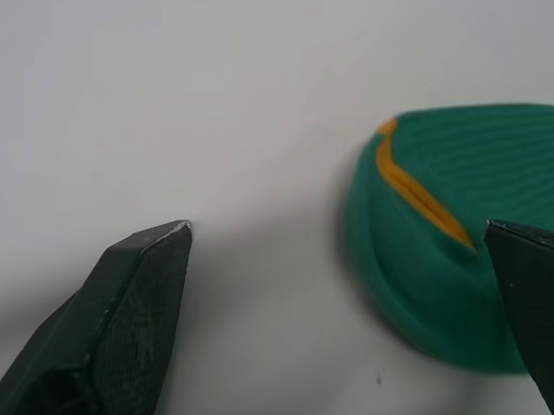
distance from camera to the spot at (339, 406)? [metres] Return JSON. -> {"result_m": 0.093}
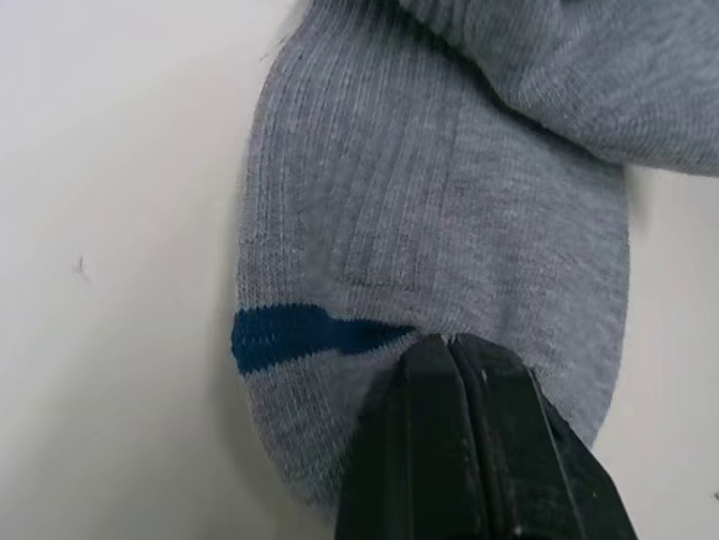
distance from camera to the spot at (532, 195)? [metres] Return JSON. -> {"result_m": 0.110}
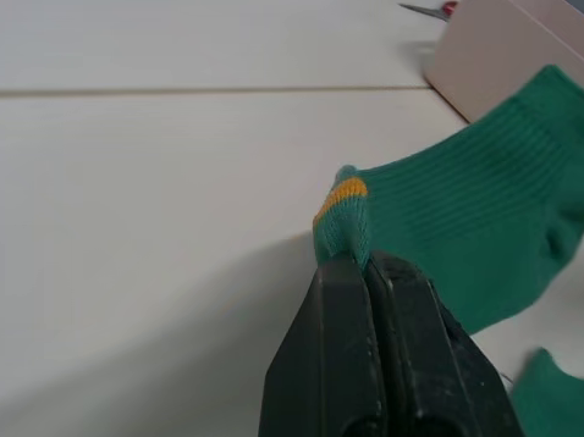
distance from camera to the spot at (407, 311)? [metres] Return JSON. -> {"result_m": 0.067}
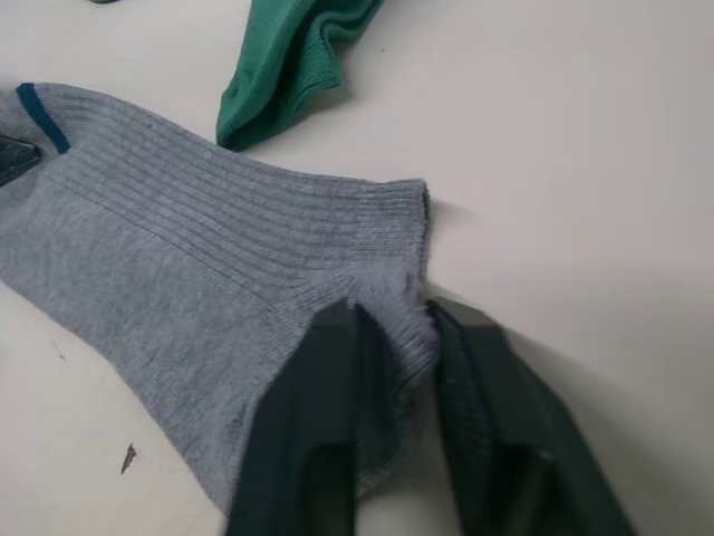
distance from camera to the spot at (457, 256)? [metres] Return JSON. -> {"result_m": 0.107}
